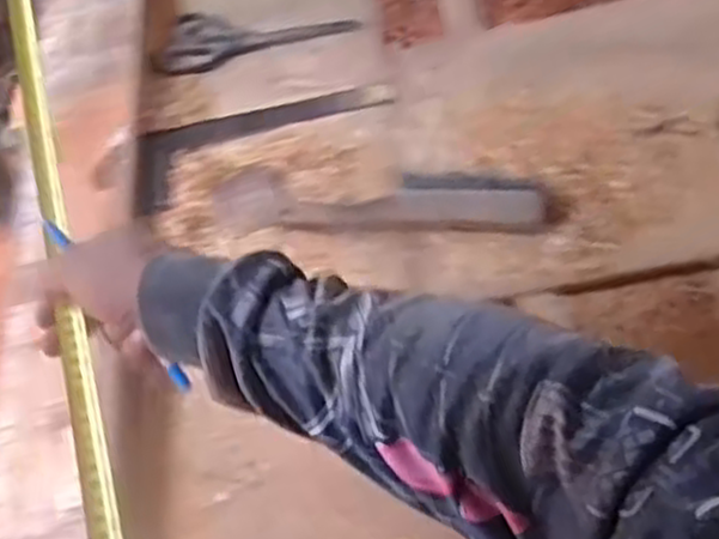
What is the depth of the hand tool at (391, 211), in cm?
78.7
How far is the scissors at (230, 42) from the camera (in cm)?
92.6
